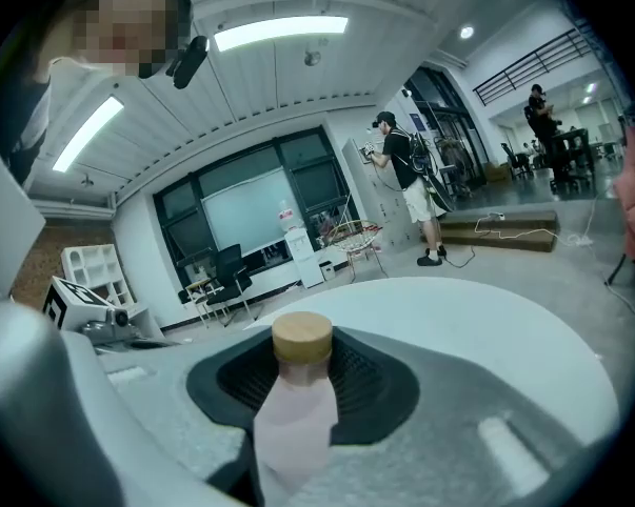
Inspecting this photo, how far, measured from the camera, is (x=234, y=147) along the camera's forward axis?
231.8 centimetres

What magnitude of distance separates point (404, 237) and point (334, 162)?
1.830 m

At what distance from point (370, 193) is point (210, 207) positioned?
110.11 inches

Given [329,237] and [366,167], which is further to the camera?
[329,237]

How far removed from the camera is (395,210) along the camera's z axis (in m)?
2.229

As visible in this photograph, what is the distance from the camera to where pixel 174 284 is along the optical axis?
7.432ft

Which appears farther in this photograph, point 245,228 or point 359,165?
point 245,228

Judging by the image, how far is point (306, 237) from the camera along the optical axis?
7.201 feet

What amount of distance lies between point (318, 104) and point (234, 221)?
2.650m

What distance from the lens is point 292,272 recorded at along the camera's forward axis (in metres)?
2.526

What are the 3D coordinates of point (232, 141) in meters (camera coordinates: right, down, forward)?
(-1.417, -1.897, 2.125)

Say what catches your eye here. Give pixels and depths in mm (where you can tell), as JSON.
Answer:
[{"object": "person", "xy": [409, 183], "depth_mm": 1476}, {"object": "pale pink container", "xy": [297, 414]}]

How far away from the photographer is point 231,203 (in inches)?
102.28

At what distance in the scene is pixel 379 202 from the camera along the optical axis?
217.0 centimetres

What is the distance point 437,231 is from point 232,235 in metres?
3.124

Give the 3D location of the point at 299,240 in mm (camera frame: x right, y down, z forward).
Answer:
(-248, -183, 2187)

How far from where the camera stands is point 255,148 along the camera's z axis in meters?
2.529

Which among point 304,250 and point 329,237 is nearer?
point 304,250
